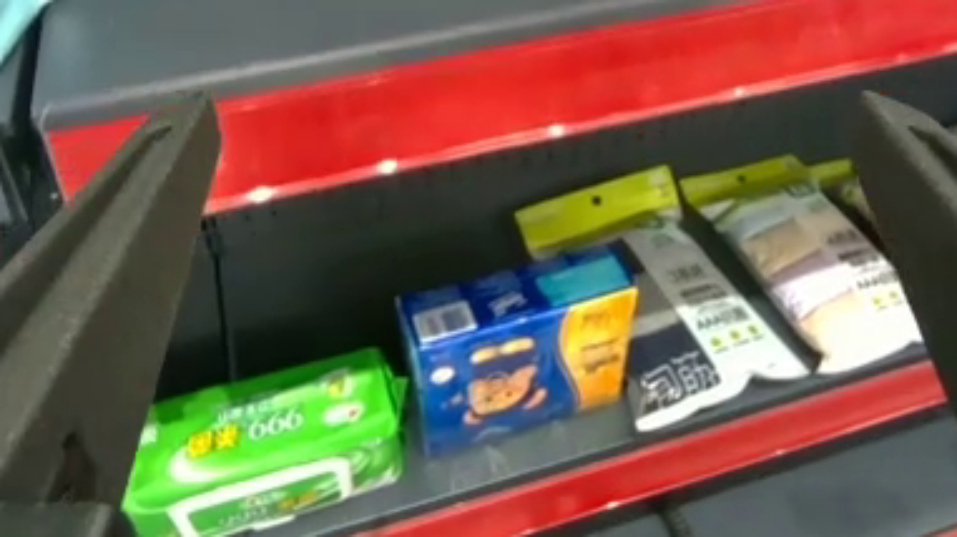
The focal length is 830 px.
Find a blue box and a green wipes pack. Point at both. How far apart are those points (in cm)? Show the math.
Blue box: at (518, 332), depth ≈ 55.1 cm
Green wipes pack: at (267, 445), depth ≈ 53.1 cm
Difference across the image ≈ 17.6 cm
Depth difference = 55.1 − 53.1 = 2.0 cm
Total distance = √(difference across the image² + depth difference²) = √(17.6² + 2.0²) = 17.7 cm
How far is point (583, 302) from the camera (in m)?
0.56
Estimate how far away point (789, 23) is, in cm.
34.3
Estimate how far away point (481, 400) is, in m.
0.58
